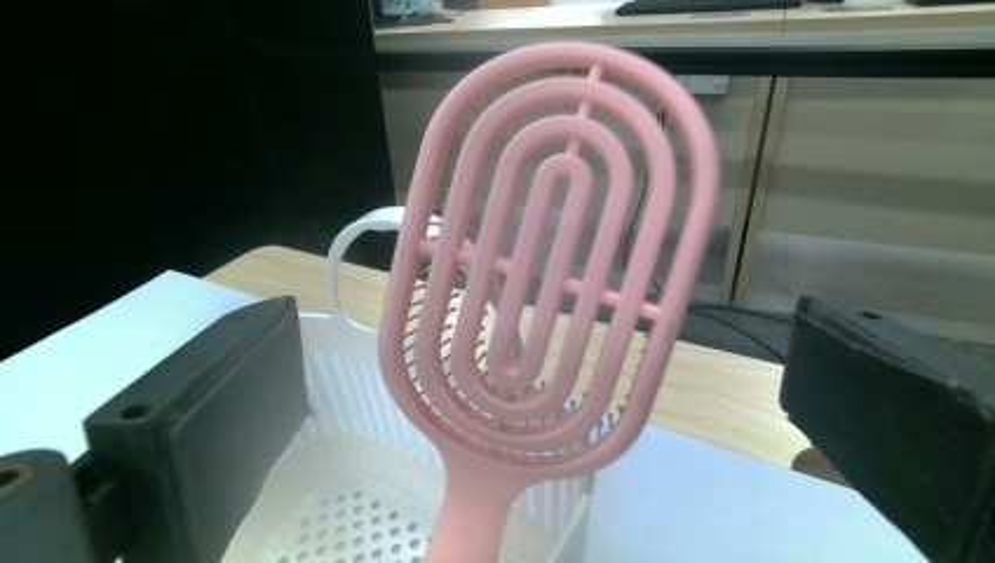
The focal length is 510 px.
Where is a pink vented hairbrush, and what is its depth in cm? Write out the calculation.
Position in the image: (505, 362)
Opposite edges: (393, 271), (673, 344)
Apparent size = sqrt((673 - 393)**2 + (344 - 271)**2) = 289 px
Physical size ~ 7.2 cm
Depth = focal length * physical size / apparent size = 510 * 7.2 / 289 = 12.7 cm
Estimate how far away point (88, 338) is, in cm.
40.1
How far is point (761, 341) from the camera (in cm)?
137.3
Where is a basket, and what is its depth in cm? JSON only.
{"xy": [350, 498], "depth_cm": 25.4}
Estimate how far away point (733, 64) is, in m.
0.809
